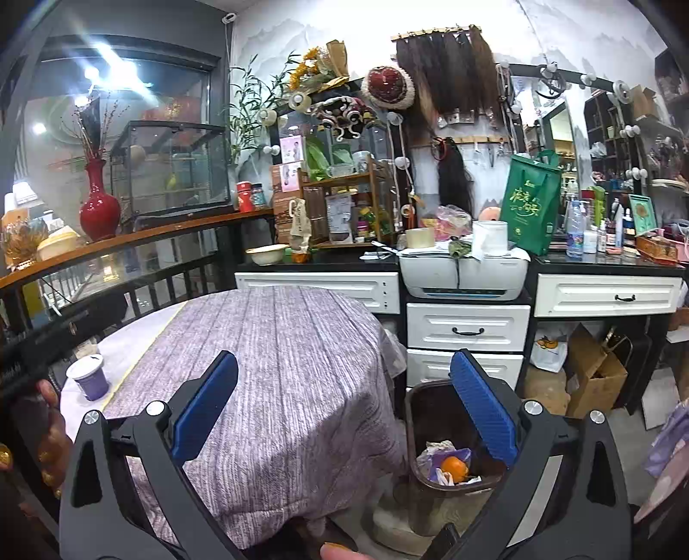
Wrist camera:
Operator: Give me the depth of the spot at 308,471.
[a] 50 centimetres
[b] 6 centimetres
[c] 12 centimetres
[d] 25 centimetres
Robot: d
Operator: need distance the spot at 436,150 to the spot at 308,471
[a] 61 centimetres
[b] 118 centimetres
Robot: b
Operator: Which is further into the scene, the spot at 394,155 or the spot at 280,117?
[a] the spot at 280,117
[b] the spot at 394,155
Robot: a
Operator: What is the depth value of the spot at 436,150?
[a] 64 centimetres
[b] 101 centimetres
[c] 252 centimetres
[d] 160 centimetres
Robot: b
Operator: is the spot at 316,435 closer than 15 centimetres to the camera
[a] Yes
[b] No
Robot: b
Operator: Along the viewing direction, how far away is the spot at 244,238?
[a] 171 centimetres
[b] 110 centimetres
Robot: a
Operator: depth from camera for the spot at 273,335
[a] 101 centimetres
[b] 199 centimetres
[c] 52 centimetres
[d] 391 centimetres
Robot: c
